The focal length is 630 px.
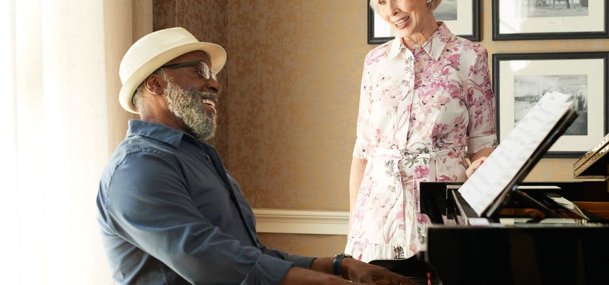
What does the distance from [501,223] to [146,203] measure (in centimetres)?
79

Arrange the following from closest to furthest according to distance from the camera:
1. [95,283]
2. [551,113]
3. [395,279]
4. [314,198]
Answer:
[551,113] < [395,279] < [95,283] < [314,198]

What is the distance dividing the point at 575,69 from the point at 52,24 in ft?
7.80

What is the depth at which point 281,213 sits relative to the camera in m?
3.47

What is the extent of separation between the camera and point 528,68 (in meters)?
3.13

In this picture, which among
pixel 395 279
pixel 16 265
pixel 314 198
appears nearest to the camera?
pixel 395 279

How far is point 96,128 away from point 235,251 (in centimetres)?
116

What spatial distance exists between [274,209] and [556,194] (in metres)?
1.73

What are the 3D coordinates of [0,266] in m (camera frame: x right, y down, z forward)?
(-0.88, 0.36, 1.91)

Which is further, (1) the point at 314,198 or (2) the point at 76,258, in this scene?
(1) the point at 314,198

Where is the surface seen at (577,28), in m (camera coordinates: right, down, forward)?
(1.35, -0.57, 3.07)

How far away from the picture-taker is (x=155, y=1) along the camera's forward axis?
9.71ft

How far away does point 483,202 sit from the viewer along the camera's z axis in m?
1.44

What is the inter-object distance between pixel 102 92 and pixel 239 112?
122 cm

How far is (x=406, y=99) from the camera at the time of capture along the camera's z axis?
230 cm

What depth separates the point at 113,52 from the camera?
2.45 metres

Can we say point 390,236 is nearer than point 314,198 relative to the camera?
Yes

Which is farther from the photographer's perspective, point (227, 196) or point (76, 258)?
point (76, 258)

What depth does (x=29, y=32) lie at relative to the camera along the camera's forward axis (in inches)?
82.1

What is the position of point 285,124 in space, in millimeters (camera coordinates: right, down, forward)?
(-102, -101, 3460)

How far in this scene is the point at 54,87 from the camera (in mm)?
2187

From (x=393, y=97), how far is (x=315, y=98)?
1124 mm

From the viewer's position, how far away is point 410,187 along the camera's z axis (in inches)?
88.9
